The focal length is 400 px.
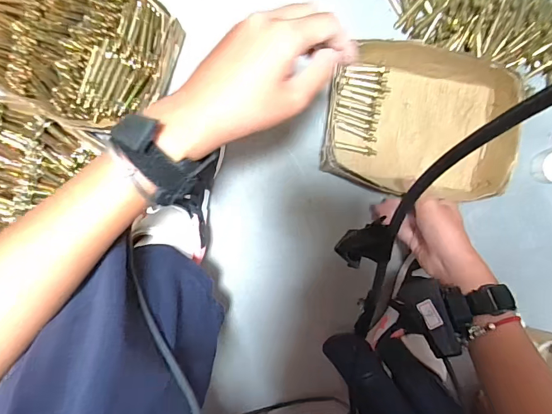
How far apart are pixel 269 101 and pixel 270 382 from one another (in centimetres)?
41.3

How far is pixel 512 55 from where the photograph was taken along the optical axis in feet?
1.664

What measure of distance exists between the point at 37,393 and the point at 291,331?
0.381m

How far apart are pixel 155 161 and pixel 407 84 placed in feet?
1.277

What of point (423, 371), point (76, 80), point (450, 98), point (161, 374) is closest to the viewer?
point (161, 374)

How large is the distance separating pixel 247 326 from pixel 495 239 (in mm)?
375

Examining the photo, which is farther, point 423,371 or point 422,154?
point 422,154

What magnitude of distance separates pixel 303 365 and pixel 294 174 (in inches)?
10.08

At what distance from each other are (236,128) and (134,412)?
175 millimetres

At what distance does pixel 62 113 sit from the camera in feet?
1.533

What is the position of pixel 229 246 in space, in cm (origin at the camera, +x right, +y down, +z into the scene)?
(-6.3, 5.3, 54.4)

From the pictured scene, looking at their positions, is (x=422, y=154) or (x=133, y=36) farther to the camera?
(x=422, y=154)

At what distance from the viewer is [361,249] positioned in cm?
19.3

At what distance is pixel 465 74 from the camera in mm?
486

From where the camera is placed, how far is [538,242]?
1.849 feet

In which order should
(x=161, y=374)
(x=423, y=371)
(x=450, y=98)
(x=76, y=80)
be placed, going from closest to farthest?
1. (x=161, y=374)
2. (x=423, y=371)
3. (x=76, y=80)
4. (x=450, y=98)

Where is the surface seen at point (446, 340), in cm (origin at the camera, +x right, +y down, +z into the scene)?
(15.0, 11.8, 34.8)

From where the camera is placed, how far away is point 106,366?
0.216m

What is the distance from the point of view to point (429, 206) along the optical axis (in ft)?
1.362

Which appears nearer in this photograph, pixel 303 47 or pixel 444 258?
pixel 303 47

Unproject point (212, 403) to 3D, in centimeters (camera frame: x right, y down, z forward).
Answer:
(-8.5, 26.5, 53.9)

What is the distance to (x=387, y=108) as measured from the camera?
0.524 m

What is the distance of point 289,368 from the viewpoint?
53.9 cm
